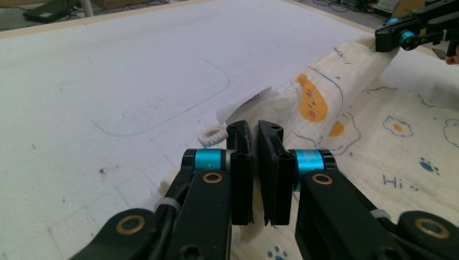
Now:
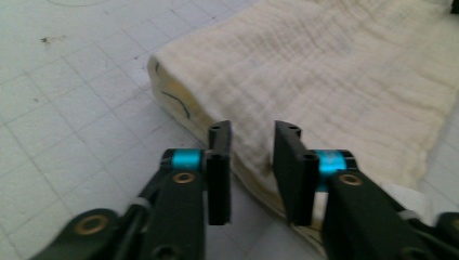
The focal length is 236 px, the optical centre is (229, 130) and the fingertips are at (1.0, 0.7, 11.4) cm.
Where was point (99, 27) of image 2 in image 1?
[145, 155]
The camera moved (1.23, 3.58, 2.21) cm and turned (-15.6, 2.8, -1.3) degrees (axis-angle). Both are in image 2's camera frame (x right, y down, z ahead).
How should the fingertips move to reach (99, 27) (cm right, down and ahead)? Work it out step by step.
In image 1: (145, 155)
Lens distortion: small
With the camera's turn undone = (145, 155) rotated by (15.6, -2.8, 1.3) degrees = (131, 88)
Parallax in y = 88 − 27 = 61 px
Pixels from centre = 88 − 130 = -42 px
Depth = (focal length × move down − pixels from centre × move ahead) / parallax = (236 × 3.58 − (-42) × 2.21) / 61 = (844.88 − (-92.82)) / 61 = 937.7 / 61 = 15.4 cm
Right of the camera = (x − centre x) × depth / focal length = (99 − 229) × 15.4 / 236 = -8.5 cm
Down from the camera = (y − centre y) × depth / focal length = (27 − 130) × 15.4 / 236 = -6.7 cm
Offset = (right, down, depth) − fingertips = (-8.5, -6.7, 15.4) − (1.0, 0.7, 11.4) = (-9.5, -7.4, 4.0) cm
Between the fingers? no
